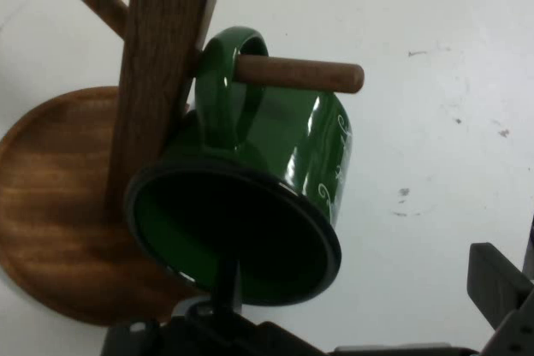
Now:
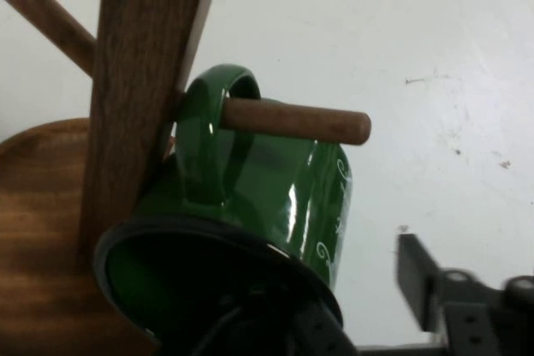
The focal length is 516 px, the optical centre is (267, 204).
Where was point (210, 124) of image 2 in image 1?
[225, 78]
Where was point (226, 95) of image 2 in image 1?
[238, 53]
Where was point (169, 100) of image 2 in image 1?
[189, 56]
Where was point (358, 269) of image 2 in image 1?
[361, 228]
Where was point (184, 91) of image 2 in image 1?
[202, 49]
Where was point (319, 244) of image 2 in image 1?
[320, 185]
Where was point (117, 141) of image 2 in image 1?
[144, 95]
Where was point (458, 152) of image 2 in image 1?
[458, 121]
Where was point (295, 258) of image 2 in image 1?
[301, 195]
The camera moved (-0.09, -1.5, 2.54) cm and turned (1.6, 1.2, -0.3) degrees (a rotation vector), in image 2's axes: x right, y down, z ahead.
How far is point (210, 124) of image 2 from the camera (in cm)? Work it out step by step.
Match in image 1: (225, 78)
Lens distortion: small
Without the rotation = (225, 78) rotated by (-1.6, -1.2, 0.3) degrees = (215, 93)
Disparity in y = 93 - 124 = -31 px
Pixels from centre = 93 - 204 = -111 px
Depth = (focal length * move down - pixels from centre * move ahead) / disparity = (516 * (-1.5) - (-111) * 2.54) / (-31) = (-774 - (-281.94)) / (-31) = -492.06 / (-31) = 15.9 cm
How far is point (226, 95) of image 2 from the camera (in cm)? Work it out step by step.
Match in image 1: (238, 53)
Lens distortion: small
Without the rotation = (238, 53) rotated by (-1.6, -1.2, 0.3) degrees = (228, 68)
Disparity in y = 68 - 95 = -27 px
Pixels from centre = 68 - 204 = -136 px
Depth = (focal length * move down - pixels from centre * move ahead) / disparity = (516 * (-1.5) - (-136) * 2.54) / (-27) = (-774 - (-345.44)) / (-27) = -428.56 / (-27) = 15.9 cm
